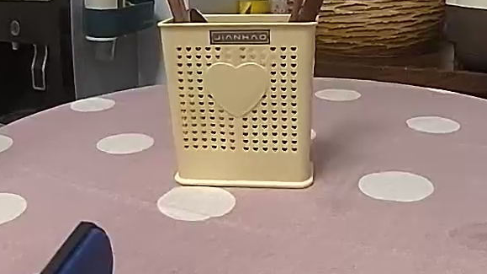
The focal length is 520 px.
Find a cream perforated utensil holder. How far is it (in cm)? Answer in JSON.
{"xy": [240, 74], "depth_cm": 45.2}
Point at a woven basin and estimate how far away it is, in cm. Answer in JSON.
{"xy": [366, 21], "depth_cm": 105.5}
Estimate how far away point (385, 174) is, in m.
0.510
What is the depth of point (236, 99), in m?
0.458
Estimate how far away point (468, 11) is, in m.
0.936
